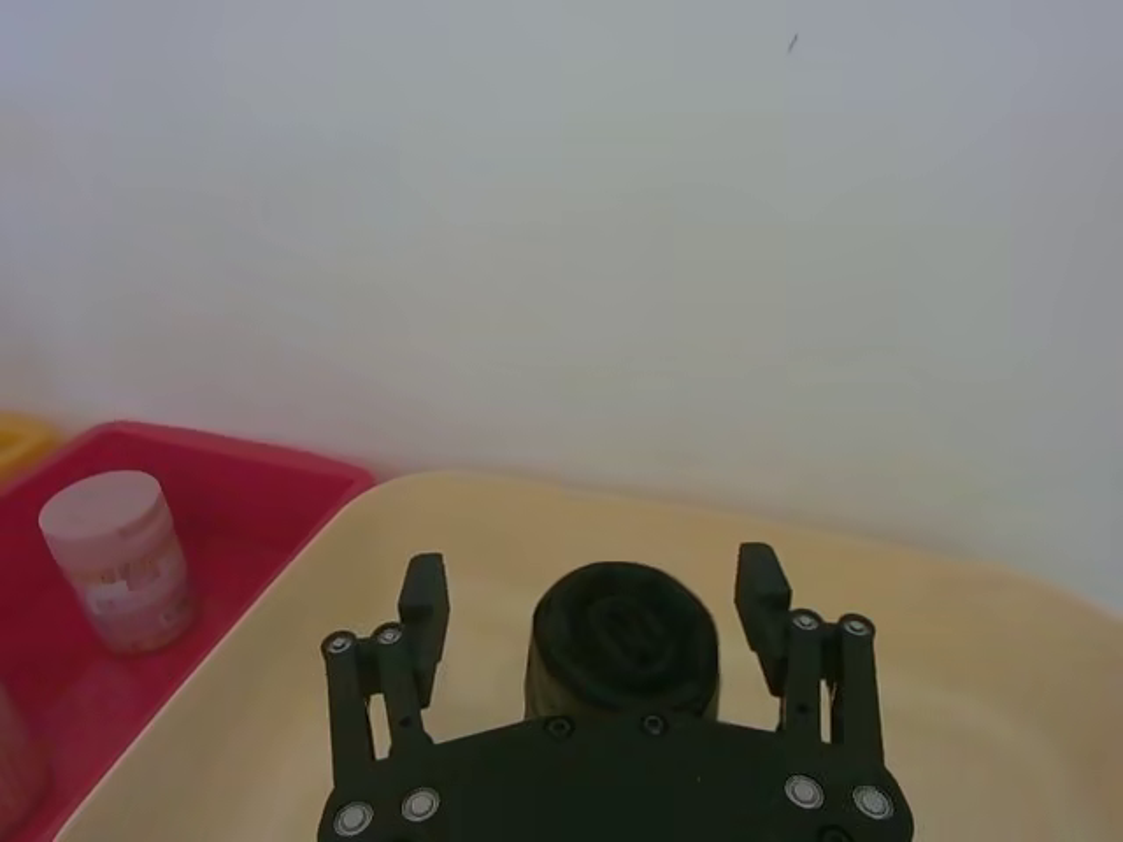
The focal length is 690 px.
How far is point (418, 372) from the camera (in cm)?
35.7
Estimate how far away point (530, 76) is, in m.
0.276
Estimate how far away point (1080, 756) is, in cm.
29.2
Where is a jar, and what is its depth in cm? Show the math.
Location: (116, 562)
Edges: (89, 478), (154, 649)
Size in pixels = √((154 − 89)² + (649 − 478)²) = 183 px
True size ≈ 9.0 cm
Distance from the camera = focal length × true size ÷ size in pixels = 690 × 9.0 ÷ 183 = 33.9 cm
